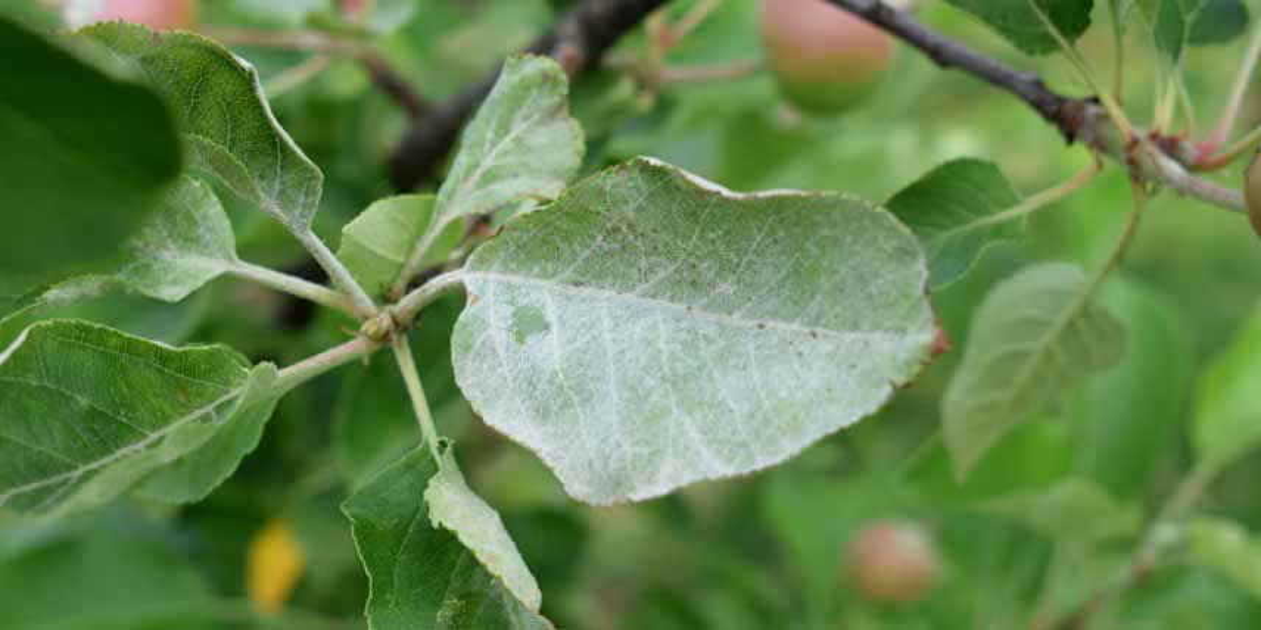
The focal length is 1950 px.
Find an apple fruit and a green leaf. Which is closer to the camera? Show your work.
Apple fruit: at (893, 561), depth ≈ 62.0 cm
Green leaf: at (687, 327), depth ≈ 28.2 cm
Depths: 28.2 < 62.0
Answer: green leaf
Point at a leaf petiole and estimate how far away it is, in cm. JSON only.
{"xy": [293, 286], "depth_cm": 30.2}
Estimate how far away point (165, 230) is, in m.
0.29
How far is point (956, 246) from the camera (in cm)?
33.8
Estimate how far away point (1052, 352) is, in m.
0.37
